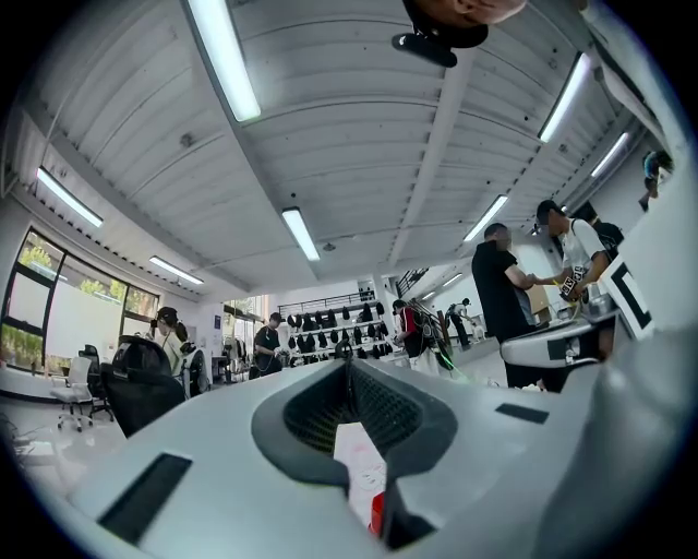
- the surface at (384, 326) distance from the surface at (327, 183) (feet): 8.7
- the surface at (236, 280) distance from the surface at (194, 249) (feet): 4.4
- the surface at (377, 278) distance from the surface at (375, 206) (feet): 6.6
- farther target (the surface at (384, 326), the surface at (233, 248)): surface at (384, 326)
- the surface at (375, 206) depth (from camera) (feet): 7.7
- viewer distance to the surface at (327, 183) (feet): 6.1
